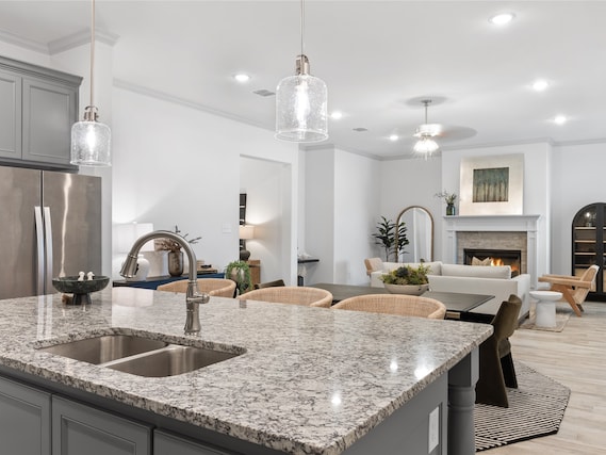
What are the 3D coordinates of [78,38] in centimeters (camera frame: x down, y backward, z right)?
(-156, -407, -186)

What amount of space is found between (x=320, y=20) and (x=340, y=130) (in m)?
4.02

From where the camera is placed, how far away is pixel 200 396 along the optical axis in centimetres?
108

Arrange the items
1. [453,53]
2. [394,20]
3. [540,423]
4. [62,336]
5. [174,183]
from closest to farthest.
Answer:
[62,336], [540,423], [394,20], [453,53], [174,183]

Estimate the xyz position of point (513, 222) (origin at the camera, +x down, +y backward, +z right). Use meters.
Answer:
(-0.09, -8.46, 3.73)

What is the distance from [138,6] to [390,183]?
7567 mm

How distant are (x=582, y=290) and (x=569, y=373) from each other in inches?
133

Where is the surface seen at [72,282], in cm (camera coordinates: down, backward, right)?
(26, -233, -109)

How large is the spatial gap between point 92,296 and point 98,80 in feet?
7.15

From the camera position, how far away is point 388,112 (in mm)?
6552

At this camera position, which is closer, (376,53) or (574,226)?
(376,53)

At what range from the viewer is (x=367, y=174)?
10091 millimetres

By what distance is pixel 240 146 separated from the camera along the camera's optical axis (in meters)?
6.88

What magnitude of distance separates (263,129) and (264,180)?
3.66 feet

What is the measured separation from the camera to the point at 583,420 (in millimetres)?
3188

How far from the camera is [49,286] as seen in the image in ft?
11.8

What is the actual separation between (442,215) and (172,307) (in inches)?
320

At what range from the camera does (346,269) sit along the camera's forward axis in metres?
9.19

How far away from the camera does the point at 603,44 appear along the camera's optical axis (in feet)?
13.5

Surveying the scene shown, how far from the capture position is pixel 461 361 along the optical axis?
5.47 feet

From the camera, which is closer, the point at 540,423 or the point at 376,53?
the point at 540,423

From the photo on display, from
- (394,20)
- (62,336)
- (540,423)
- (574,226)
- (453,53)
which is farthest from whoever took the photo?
(574,226)

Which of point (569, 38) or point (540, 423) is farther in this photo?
point (569, 38)
